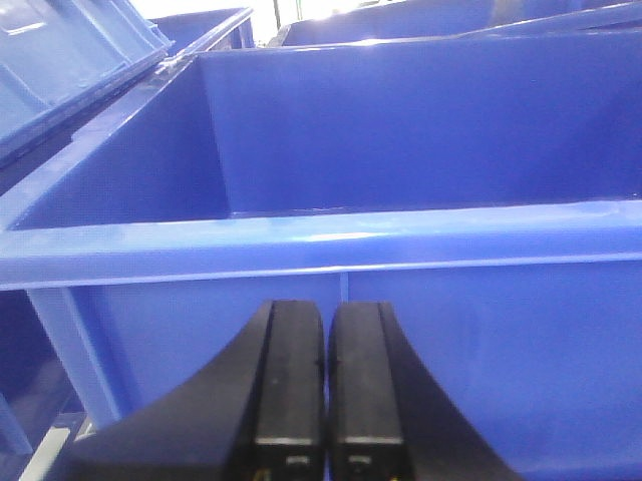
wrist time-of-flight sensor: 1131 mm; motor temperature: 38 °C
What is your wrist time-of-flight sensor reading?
1131 mm

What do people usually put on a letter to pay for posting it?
A postage stamp

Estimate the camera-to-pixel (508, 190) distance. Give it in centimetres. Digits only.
51.8

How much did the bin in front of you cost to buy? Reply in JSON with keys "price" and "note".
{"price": null, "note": "I can't tell what it cost from a photo."}

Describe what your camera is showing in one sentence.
A dark two-fingered gripper is in front of a blue plastic bin that looks empty from here, with more blue plastic containers around it.

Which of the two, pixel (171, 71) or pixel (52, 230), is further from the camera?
pixel (171, 71)

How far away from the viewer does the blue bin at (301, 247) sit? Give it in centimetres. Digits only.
16.9

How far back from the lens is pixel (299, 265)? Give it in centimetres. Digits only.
17.1

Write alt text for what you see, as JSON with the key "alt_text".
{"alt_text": "Close view of blue plastic bins with thick rims, with dark gripper fingers at the bottom of the frame"}

